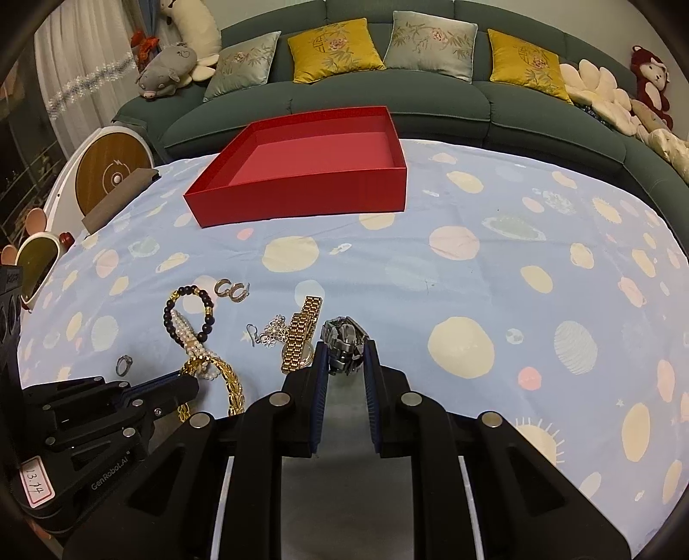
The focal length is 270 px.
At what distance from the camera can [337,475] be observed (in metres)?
0.122

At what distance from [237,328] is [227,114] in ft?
3.435

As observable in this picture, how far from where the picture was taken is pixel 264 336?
0.187m

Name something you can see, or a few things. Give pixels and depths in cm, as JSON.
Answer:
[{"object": "silver watch", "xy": [345, 340], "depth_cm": 13.4}]

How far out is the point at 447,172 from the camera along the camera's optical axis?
30.0cm

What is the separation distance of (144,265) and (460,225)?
1.192 feet

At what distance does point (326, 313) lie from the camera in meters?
0.193

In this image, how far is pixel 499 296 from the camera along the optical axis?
18.4cm

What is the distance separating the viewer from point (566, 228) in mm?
224

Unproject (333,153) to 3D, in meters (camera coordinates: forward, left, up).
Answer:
(0.364, 0.018, 0.188)

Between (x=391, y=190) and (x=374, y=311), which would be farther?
(x=391, y=190)

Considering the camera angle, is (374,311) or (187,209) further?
(187,209)

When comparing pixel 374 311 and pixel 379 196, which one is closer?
pixel 374 311

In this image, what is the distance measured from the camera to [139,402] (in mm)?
97

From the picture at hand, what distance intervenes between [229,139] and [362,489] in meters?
1.157

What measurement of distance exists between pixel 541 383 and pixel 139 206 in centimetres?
60.0

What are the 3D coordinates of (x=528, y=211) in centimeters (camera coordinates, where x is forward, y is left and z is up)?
(24.6, -21.1, 7.9)

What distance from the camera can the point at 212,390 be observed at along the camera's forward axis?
0.529 feet
